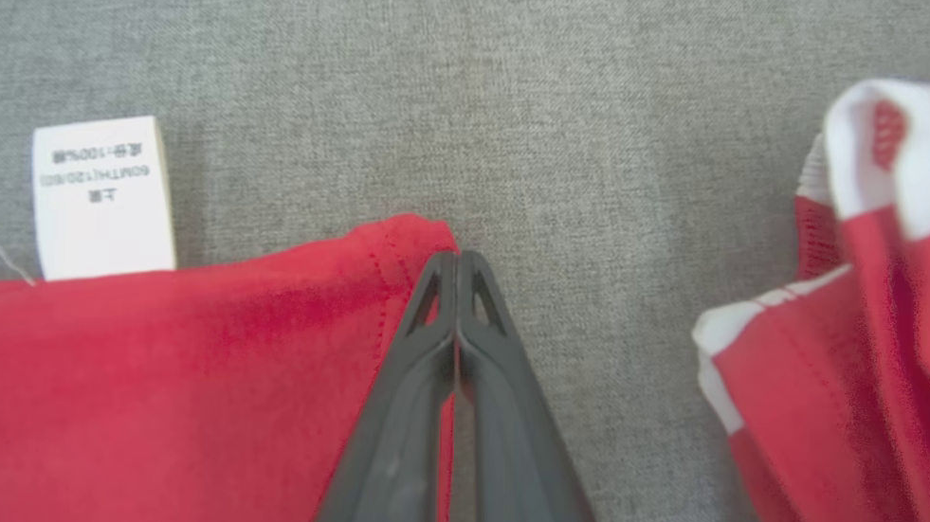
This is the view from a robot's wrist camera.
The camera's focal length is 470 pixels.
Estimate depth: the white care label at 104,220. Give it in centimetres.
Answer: 10.1 cm
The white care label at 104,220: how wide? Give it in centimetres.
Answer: 3.0 cm
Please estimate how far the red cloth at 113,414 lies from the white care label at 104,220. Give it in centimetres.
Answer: 4.3 cm
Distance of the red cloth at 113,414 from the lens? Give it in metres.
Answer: 0.100 m
